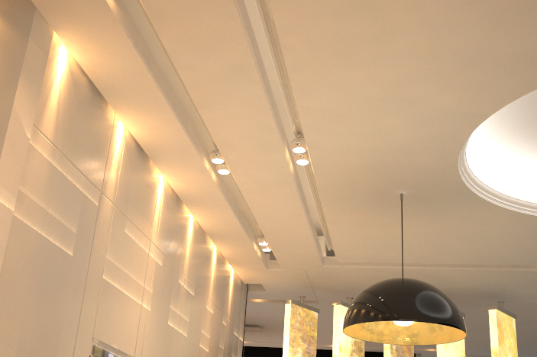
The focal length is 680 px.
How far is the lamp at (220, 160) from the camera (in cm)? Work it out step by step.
Edge pixels: (213, 149), (228, 174)
Physical span ≈ 18.5 cm
Span in pixels = sqrt((228 - 213)^2 + (174 - 149)^2) = 29 px
Distance = focal length * physical span / span in pixels = 680 * 18.5 / 29 = 433.8 cm
